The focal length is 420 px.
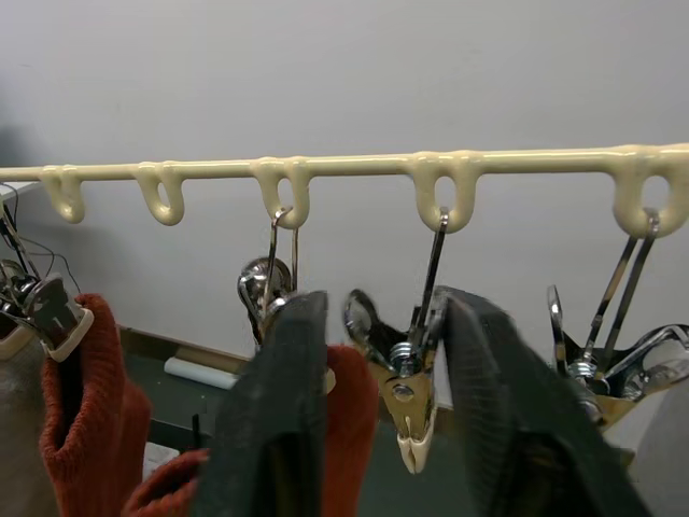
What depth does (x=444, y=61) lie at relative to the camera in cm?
69.5

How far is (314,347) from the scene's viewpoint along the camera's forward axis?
74 mm

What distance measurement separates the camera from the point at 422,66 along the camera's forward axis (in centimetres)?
70.7

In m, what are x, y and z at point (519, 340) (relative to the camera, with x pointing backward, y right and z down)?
(-0.076, 0.032, 0.015)

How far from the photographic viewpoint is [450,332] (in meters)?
0.096

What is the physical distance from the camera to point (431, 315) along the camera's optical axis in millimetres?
101

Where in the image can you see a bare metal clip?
[408,414]

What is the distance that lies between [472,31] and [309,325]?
2.369 ft

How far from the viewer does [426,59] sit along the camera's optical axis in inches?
27.59

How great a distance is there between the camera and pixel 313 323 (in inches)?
3.18

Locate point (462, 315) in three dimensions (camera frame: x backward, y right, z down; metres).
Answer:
(-0.088, 0.025, 0.012)

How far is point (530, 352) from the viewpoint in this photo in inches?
2.88
